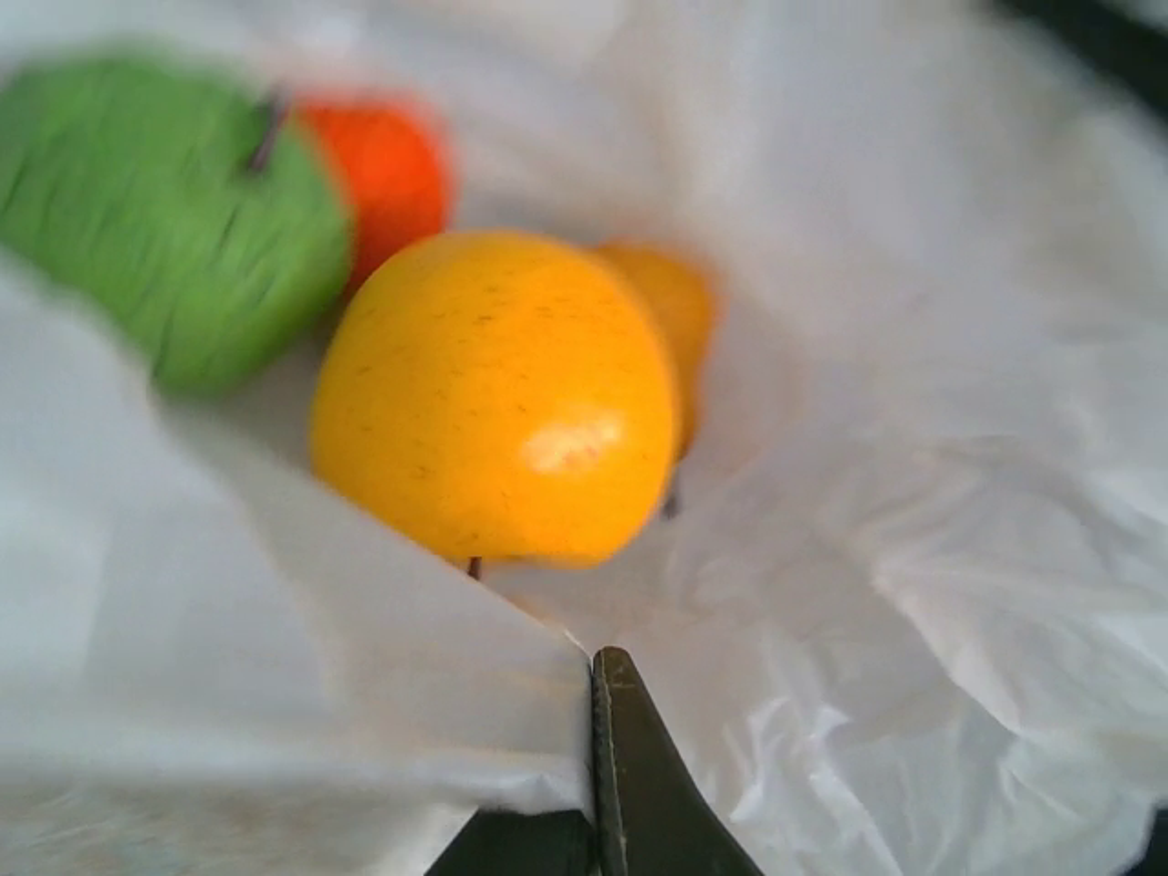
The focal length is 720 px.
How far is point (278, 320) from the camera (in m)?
0.159
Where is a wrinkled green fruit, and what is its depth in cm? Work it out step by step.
Pixel: (132, 199)
Edges: (81, 291), (254, 98)
Size in the image = sqrt((254 - 81)**2 + (291 - 98)**2) = 259 px
Physical size ~ 5.4 cm
Depth = focal length * physical size / size in the image = 720 * 5.4 / 259 = 15.0 cm
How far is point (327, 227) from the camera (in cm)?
15.9
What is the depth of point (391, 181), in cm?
17.9
